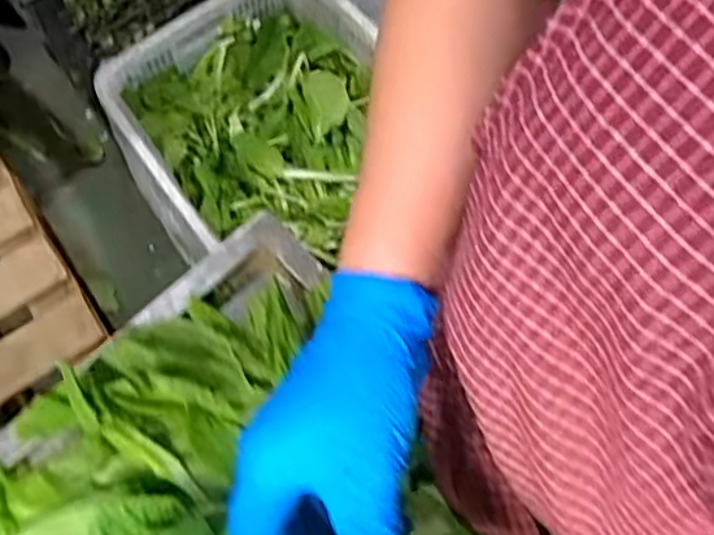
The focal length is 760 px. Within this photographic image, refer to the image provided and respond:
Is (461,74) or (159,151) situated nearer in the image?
(461,74)

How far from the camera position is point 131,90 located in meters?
1.149

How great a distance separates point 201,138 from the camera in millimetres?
1169

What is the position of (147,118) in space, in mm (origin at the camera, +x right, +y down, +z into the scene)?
(-338, -239, 1174)

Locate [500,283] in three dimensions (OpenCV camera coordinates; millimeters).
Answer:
(50, 4, 287)

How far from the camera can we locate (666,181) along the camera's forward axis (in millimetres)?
217

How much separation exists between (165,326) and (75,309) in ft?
2.403

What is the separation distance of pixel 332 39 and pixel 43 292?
627 mm

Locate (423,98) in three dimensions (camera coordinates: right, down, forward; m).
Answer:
(0.033, -0.090, 0.399)

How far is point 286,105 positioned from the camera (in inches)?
45.38

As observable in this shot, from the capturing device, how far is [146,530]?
18.37 inches

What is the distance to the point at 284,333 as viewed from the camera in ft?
1.592

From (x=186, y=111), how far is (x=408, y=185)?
909 millimetres

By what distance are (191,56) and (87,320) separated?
0.456 metres

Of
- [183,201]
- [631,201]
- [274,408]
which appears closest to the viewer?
[631,201]

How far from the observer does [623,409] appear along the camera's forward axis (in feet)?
0.888

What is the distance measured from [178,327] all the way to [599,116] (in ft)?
1.174

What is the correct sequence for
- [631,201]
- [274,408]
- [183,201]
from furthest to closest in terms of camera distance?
1. [183,201]
2. [274,408]
3. [631,201]

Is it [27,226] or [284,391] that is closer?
[284,391]

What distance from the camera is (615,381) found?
0.876ft

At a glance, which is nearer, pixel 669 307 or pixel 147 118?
pixel 669 307

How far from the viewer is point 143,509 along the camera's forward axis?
0.460 m

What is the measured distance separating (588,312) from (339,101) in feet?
3.116
